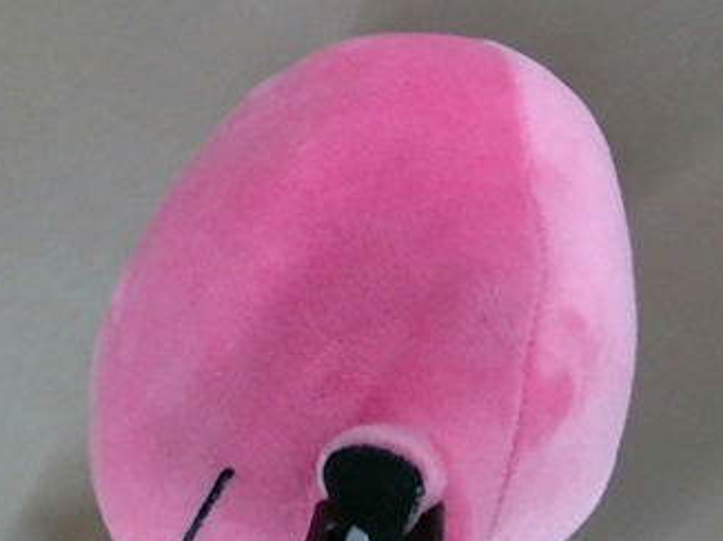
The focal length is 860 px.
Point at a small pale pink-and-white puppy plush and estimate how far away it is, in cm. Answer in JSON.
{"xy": [389, 258], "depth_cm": 16.4}
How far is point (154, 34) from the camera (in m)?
0.363
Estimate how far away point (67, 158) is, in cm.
38.5
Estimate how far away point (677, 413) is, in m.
0.435
